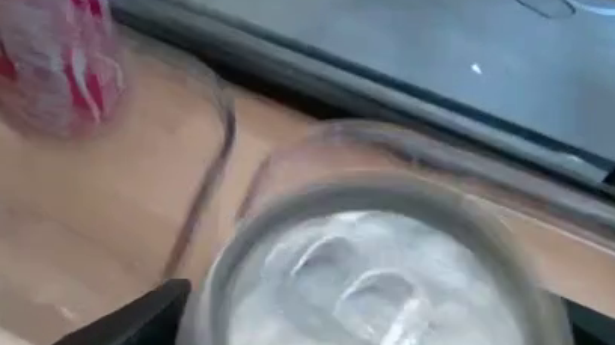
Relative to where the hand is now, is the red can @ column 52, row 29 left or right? left
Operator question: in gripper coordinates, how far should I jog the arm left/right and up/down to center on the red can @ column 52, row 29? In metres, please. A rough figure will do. left 0.12 / up 0.06
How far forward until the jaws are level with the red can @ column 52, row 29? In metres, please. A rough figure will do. 0.12
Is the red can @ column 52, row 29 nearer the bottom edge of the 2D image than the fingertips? no
